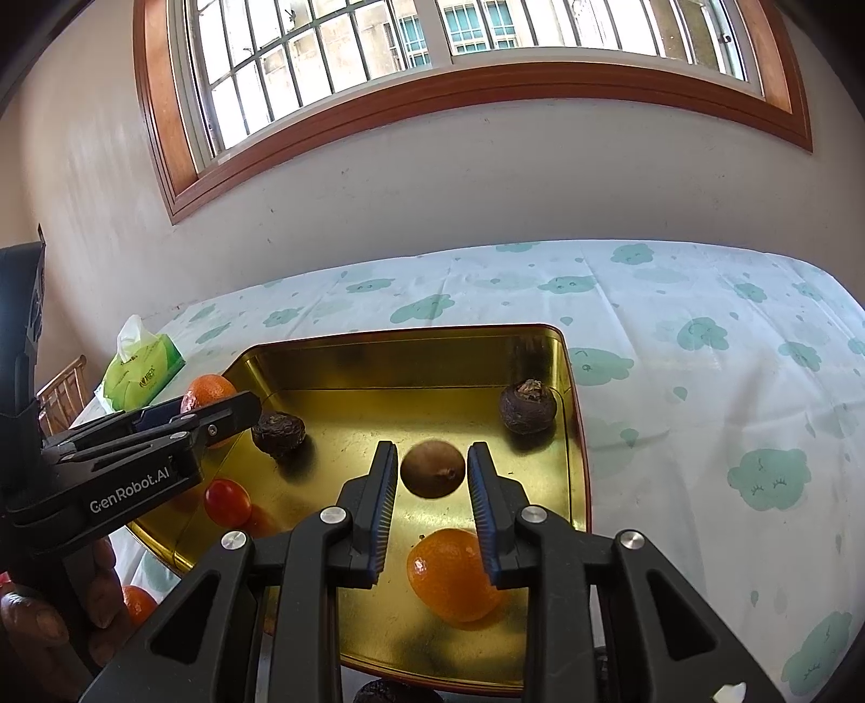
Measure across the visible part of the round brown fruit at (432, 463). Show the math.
Actual span: about 2.2 cm
Opposite edges: (432, 439), (432, 499)
Apparent span = 499 - 439 = 60 px
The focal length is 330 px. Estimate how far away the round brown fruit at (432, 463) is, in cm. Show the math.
Distance = focal length * actual span / apparent span = 330 * 2.2 / 60 = 12.1 cm
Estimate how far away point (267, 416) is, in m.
0.205
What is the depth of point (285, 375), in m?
0.254
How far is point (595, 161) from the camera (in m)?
0.416
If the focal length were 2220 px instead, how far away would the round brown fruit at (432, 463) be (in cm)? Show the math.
Distance = focal length * actual span / apparent span = 2220 * 2.2 / 60 = 81.4 cm
